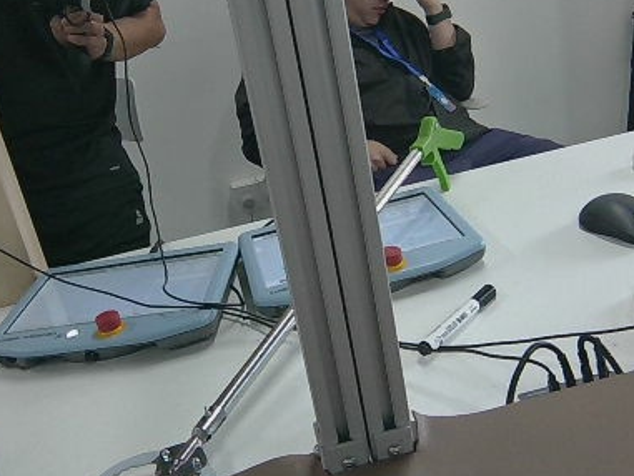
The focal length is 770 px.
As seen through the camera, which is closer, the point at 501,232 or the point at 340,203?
the point at 340,203

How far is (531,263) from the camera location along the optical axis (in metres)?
0.937

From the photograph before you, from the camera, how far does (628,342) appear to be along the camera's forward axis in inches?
30.31

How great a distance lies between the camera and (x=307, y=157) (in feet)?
1.430

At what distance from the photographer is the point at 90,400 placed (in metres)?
0.831

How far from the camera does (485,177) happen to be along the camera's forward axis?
3.868ft

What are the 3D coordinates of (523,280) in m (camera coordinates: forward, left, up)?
(0.906, -0.239, -0.049)

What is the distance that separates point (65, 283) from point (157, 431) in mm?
343

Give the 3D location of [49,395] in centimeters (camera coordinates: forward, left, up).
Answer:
(85.0, 29.4, -17.2)

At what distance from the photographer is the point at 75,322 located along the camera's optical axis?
0.927 meters

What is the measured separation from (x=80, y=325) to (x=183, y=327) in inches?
5.36

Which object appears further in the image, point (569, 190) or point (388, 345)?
point (569, 190)

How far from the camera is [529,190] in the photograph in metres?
1.118

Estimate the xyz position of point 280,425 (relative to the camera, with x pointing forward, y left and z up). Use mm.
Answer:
(748, 35, -179)

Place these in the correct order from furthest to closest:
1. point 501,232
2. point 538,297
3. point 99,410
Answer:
point 501,232, point 538,297, point 99,410

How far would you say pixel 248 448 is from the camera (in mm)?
723

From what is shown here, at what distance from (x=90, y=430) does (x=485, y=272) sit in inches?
18.97

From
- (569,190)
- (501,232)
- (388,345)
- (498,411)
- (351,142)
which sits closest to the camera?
(351,142)

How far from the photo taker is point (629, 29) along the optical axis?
8.817ft

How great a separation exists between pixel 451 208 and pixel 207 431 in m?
0.484

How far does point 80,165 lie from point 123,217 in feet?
0.403

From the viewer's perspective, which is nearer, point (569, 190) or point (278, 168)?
point (278, 168)
